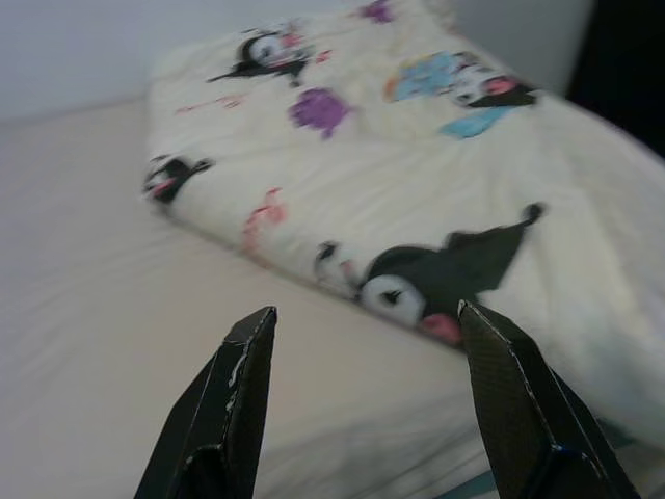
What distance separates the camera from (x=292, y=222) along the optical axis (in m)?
0.45

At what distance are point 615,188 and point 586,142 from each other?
8.4 cm

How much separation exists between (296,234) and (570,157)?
0.918 feet

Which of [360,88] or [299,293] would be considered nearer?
[299,293]

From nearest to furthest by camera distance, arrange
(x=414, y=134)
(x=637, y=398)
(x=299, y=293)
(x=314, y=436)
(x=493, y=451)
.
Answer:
(x=493, y=451), (x=637, y=398), (x=314, y=436), (x=299, y=293), (x=414, y=134)

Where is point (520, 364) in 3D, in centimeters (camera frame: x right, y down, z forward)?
(3.5, 2.2, 8.1)

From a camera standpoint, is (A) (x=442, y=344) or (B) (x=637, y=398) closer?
(B) (x=637, y=398)

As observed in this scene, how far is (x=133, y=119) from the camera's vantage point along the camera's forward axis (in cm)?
83.1

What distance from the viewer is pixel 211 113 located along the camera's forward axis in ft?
2.36

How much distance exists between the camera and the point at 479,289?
13.94 inches

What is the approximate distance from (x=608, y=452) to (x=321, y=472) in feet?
1.24

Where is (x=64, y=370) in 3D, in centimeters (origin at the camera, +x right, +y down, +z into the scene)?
(-29.2, 13.1, 45.7)

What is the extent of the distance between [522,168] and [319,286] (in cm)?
23.4

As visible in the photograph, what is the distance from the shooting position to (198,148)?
633mm

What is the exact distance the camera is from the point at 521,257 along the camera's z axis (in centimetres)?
35.4

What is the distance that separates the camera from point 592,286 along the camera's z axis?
1.053 feet

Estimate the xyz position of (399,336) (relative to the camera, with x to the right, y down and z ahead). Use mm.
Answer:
(64, 88, 430)

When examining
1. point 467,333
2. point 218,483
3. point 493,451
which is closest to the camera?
point 218,483

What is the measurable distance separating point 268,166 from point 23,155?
591 mm

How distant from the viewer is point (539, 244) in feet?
1.16

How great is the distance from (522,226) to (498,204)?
3.4cm

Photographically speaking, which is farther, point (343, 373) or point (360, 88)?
point (360, 88)

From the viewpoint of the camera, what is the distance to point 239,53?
2.738ft
